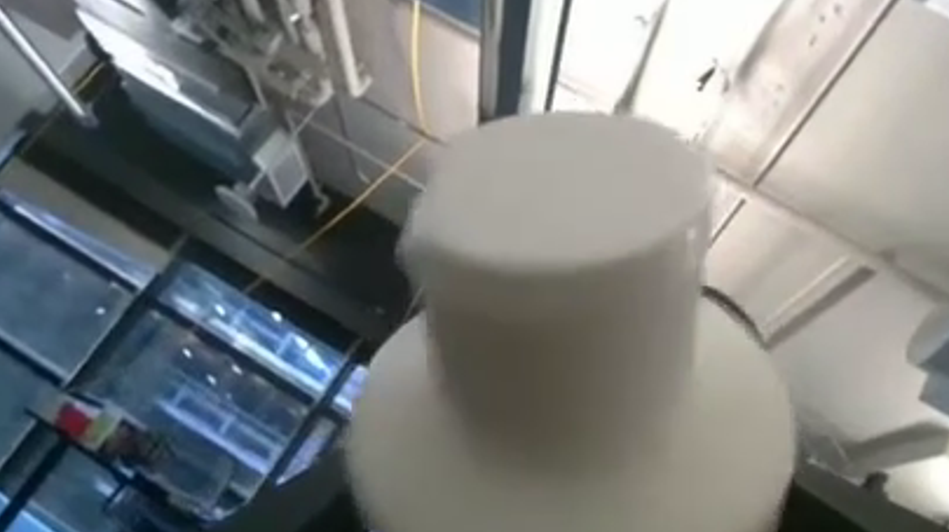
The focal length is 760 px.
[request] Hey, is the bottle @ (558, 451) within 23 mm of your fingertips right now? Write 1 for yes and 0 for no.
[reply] 0
